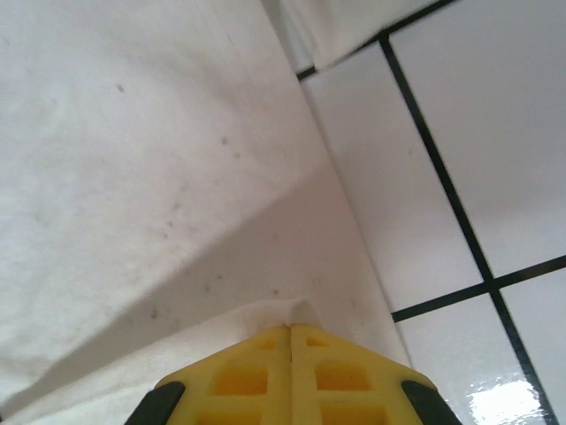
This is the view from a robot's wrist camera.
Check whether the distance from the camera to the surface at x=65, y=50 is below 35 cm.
Yes.
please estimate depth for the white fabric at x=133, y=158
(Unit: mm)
154 mm.
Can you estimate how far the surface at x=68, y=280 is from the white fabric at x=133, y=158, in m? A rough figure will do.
0.07 m.
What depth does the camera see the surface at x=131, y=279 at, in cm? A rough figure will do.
16 cm.
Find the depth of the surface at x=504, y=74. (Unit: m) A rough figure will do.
0.12 m.
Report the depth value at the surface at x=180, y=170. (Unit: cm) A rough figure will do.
15 cm.
